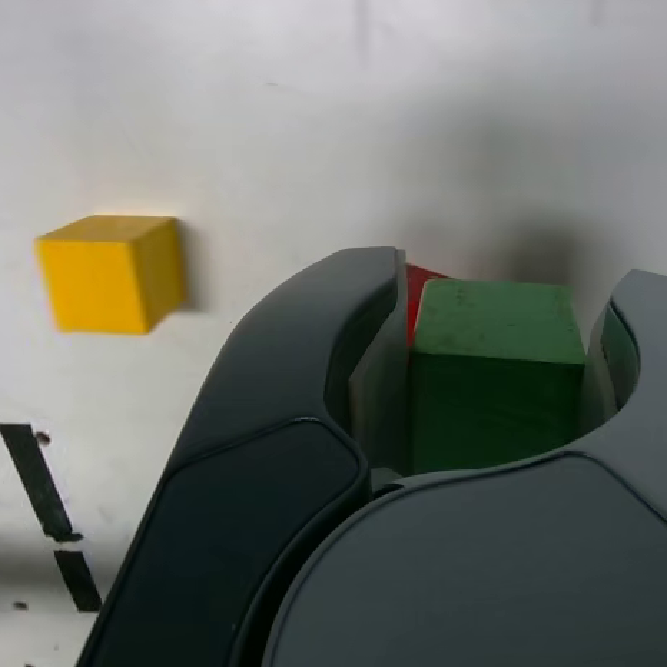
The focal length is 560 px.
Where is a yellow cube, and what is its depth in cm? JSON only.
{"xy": [112, 272], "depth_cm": 22.5}
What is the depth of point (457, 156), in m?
0.230
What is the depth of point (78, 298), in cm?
23.1
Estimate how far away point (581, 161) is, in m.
0.226
